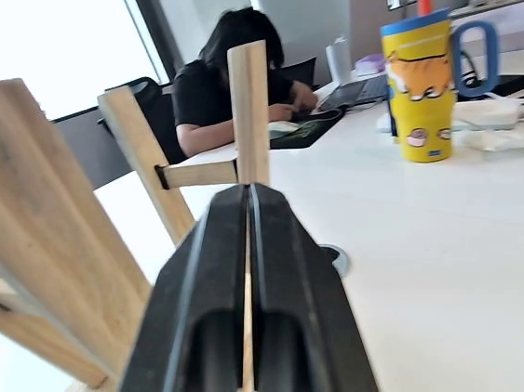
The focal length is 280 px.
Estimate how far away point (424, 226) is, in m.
0.310
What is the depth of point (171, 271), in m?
0.064
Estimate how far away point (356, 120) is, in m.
0.728
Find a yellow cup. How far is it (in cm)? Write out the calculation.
Location: (423, 58)
Edges: (436, 11), (450, 132)
Size in the image = √((450 - 436)² + (132 - 11)²) = 122 px
Actual size ≈ 16.5 cm
Distance from the camera = focal length · actual size / size in the image = 280 · 16.5 / 122 = 37.9 cm
